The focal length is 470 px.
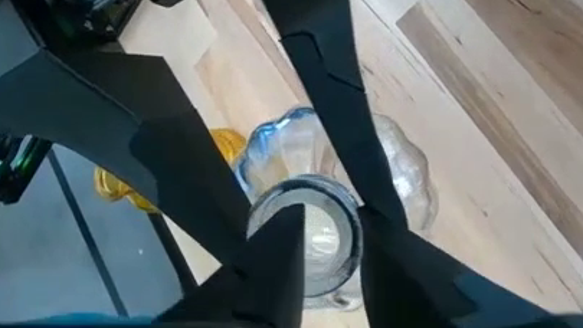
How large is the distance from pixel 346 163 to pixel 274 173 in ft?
0.091

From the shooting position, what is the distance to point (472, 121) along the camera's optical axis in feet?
1.010

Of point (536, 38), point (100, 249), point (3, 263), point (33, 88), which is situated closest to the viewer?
point (33, 88)

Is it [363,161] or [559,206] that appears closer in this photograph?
[363,161]

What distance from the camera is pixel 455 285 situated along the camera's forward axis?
0.224 feet

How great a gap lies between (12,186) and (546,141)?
0.689m

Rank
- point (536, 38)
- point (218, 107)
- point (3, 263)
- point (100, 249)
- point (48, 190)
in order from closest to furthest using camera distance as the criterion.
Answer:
point (536, 38) < point (218, 107) < point (100, 249) < point (48, 190) < point (3, 263)

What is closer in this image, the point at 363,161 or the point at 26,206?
the point at 363,161

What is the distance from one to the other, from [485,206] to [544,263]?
48mm

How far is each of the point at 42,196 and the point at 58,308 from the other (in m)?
0.585

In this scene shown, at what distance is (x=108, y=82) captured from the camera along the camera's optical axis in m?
0.103

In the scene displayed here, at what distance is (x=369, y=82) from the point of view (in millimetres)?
349

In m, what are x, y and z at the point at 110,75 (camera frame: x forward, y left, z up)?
(0.106, 0.042, 0.020)

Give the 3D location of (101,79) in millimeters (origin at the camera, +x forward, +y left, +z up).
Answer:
(101, 42, 18)

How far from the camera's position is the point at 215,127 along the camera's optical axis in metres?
0.447

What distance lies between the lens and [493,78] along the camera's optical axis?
29.8 centimetres

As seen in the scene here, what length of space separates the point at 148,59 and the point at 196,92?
1.081 ft

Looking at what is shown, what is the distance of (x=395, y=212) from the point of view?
10.6 centimetres

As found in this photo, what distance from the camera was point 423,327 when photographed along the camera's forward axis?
0.231 ft

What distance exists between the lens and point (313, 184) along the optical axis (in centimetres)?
11.0

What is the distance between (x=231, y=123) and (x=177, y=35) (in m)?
0.113

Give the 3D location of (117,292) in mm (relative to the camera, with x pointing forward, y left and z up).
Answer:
(2078, 772, -569)

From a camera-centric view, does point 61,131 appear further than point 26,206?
No
